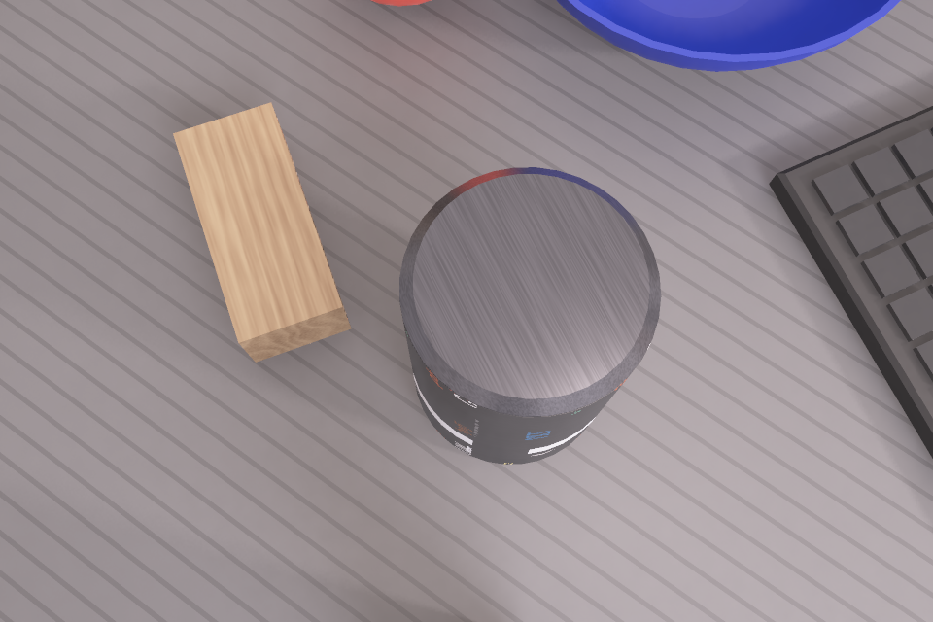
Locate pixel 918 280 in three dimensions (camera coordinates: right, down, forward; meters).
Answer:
(0.175, -0.012, 0.358)

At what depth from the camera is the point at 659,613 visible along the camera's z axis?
33.8 cm

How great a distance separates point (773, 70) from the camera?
40.3 cm

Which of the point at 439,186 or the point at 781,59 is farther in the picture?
the point at 439,186

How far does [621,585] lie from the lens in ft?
1.117

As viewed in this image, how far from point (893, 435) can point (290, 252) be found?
0.241 m

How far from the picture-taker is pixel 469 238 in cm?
26.1

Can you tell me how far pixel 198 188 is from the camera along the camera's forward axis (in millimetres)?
351

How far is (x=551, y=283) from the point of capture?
0.846 ft

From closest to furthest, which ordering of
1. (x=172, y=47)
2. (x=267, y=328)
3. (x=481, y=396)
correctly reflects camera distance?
(x=481, y=396), (x=267, y=328), (x=172, y=47)

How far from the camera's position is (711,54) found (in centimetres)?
34.2

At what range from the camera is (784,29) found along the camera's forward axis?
1.291 feet

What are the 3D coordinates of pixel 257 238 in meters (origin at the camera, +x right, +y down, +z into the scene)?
(-0.078, -0.027, 0.346)

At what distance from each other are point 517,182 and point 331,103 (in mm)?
157

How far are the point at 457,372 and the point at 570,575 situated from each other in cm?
12.9

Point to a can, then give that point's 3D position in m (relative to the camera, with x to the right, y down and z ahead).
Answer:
(525, 310), at (0.016, 0.000, 0.255)

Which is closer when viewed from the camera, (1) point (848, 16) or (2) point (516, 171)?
(2) point (516, 171)

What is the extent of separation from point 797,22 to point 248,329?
261 millimetres
